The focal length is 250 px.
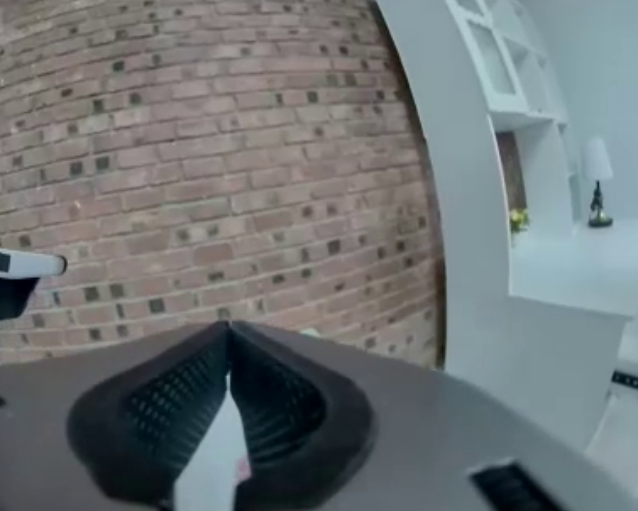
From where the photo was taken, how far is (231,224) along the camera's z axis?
2.177 ft

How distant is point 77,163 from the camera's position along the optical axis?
0.444m

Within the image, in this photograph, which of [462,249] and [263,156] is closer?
[263,156]

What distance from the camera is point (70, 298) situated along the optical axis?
49.5 centimetres

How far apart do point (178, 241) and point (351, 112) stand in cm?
68.1

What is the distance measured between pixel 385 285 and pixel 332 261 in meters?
0.230

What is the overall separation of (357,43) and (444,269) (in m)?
0.927

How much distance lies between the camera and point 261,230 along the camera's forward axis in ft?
2.311

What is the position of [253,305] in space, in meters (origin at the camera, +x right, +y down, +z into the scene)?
(-0.182, 0.147, 0.727)

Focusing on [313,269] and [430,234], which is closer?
[313,269]

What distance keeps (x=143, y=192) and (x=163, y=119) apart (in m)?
0.215

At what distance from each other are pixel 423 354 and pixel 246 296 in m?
0.794

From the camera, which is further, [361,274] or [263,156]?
[361,274]

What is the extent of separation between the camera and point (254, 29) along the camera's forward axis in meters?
0.598

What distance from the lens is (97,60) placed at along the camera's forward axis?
40.1 cm

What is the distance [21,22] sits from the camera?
220mm

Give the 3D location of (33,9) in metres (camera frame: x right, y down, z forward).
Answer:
(-0.879, -0.782, 0.226)

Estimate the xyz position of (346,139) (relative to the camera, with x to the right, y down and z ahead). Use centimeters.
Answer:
(10.1, -36.4, 78.6)

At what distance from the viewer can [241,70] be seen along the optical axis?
603 mm

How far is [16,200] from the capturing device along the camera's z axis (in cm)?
37.3

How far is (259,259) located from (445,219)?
0.642 m
